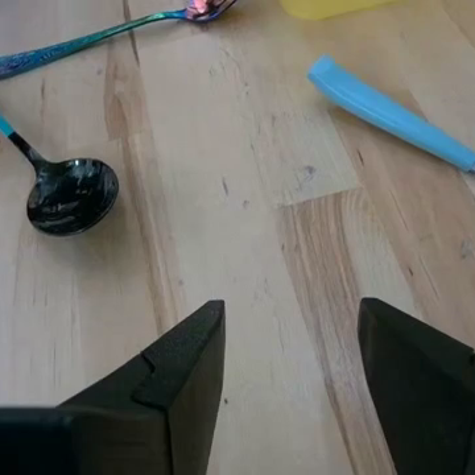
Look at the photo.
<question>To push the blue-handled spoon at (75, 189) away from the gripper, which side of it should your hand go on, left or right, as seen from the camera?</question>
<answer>right</answer>
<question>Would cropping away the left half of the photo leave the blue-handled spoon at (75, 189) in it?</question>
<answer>no</answer>
